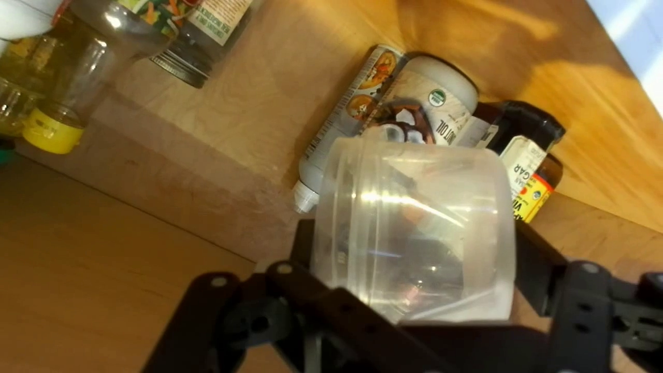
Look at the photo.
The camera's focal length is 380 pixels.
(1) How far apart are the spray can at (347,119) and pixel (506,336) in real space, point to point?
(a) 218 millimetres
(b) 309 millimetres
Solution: (b) 309 millimetres
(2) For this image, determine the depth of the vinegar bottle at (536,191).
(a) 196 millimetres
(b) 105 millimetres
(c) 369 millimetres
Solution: (c) 369 millimetres
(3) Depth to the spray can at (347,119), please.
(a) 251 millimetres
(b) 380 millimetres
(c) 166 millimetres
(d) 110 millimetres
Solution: (b) 380 millimetres
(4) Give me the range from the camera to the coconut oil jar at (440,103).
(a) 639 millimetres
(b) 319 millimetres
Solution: (b) 319 millimetres
